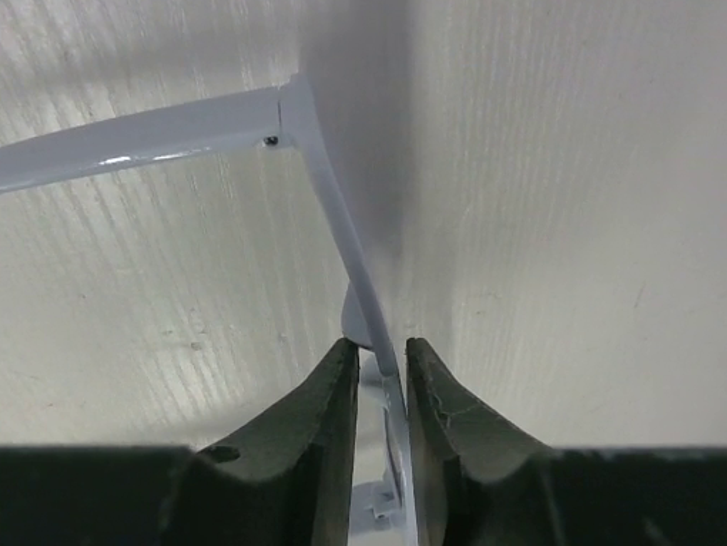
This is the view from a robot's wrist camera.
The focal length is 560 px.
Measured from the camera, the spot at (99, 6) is 11 centimeters away.
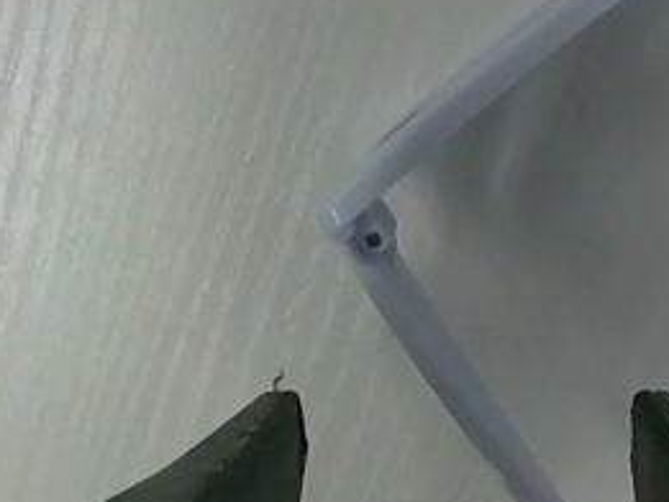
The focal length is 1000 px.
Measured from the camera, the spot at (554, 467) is 18 centimeters away.
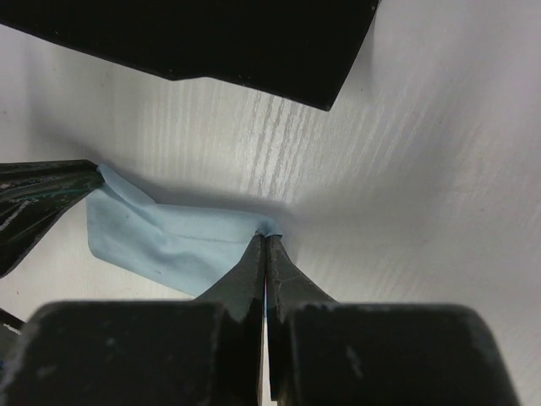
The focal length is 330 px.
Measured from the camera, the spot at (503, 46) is 10 centimeters away.
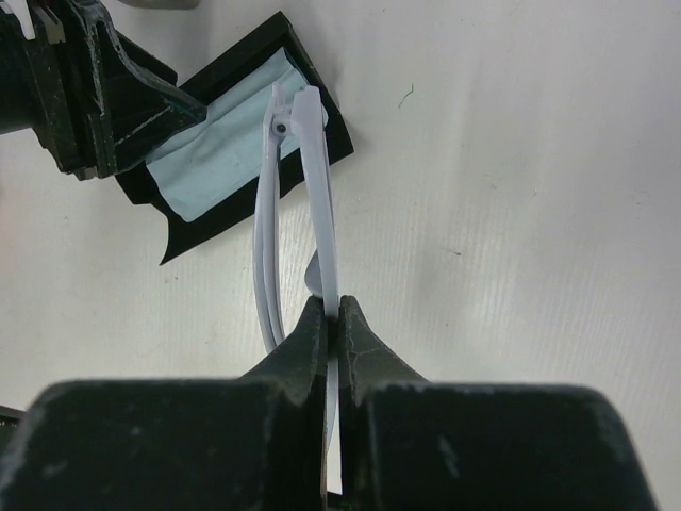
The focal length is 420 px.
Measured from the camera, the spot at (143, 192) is 31 centimeters away.
